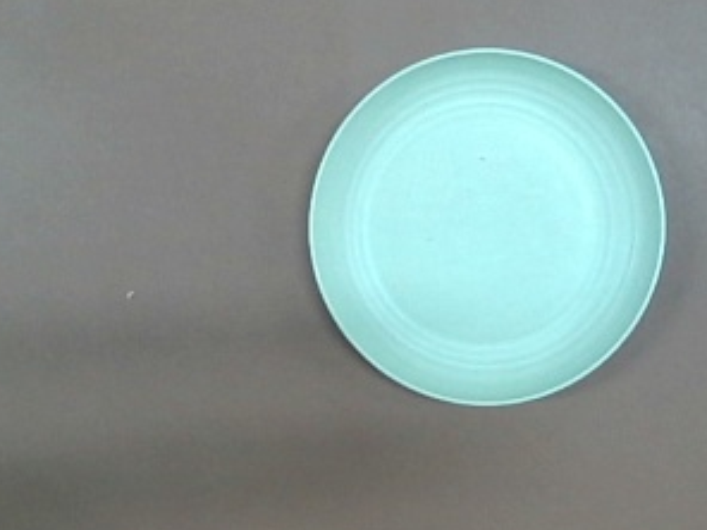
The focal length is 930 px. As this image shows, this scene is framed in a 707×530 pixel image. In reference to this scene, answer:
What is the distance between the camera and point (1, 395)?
0.66m

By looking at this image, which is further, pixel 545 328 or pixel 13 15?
pixel 13 15

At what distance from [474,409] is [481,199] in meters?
0.14

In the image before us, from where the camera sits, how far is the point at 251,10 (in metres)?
0.61

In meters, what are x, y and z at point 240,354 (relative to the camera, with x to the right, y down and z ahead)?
(-0.074, 0.061, 0.632)

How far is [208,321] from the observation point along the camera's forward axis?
634 millimetres

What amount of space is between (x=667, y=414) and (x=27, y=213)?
44.8 cm

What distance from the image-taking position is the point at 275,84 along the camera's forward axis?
0.62m

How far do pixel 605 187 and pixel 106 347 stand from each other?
350mm

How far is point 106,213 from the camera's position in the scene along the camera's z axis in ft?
2.10

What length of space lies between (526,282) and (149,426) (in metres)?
0.27

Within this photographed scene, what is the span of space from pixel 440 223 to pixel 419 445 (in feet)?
0.49

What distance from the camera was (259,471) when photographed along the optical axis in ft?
2.08

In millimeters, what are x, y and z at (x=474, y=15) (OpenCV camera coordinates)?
(78, -160, 592)

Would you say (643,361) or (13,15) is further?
(13,15)

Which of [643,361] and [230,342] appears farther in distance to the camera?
[230,342]

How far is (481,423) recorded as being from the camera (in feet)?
2.00

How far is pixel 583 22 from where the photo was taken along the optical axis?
0.58 meters

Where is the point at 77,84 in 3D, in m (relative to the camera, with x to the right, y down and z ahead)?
(-0.179, -0.118, 0.637)

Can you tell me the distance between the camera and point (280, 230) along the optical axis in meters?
0.62

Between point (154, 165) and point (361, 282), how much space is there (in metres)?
0.16
